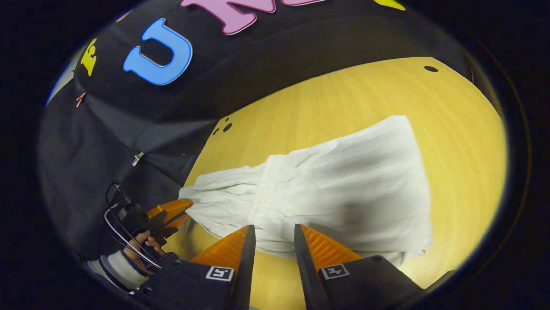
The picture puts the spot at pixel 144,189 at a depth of 82.1 centimetres.
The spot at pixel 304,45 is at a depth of 42.0 centimetres.
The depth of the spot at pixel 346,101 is 38.8 centimetres.
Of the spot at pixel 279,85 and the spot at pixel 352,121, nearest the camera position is the spot at pixel 352,121.
